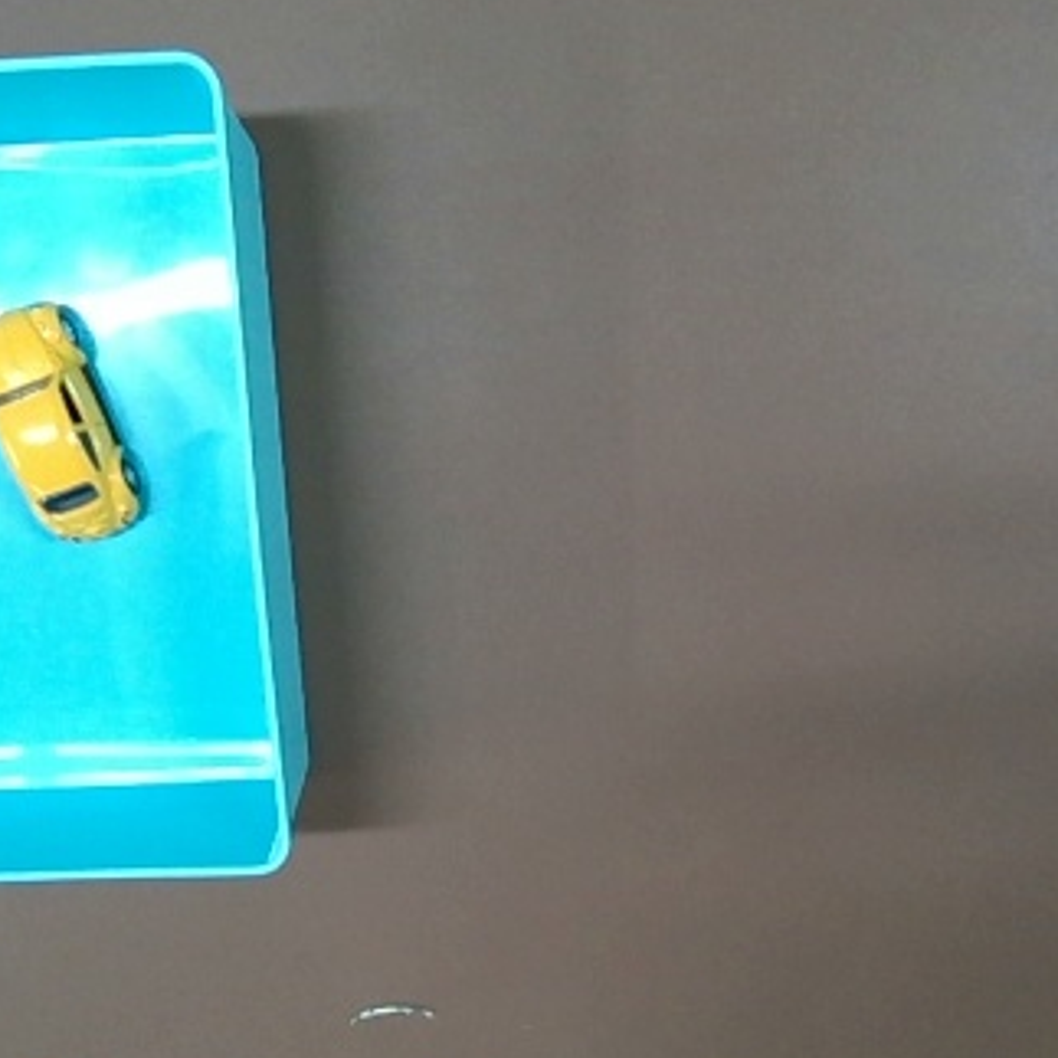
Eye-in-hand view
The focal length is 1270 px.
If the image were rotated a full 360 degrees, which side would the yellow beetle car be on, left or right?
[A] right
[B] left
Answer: B
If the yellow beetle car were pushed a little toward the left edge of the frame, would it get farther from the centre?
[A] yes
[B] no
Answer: A
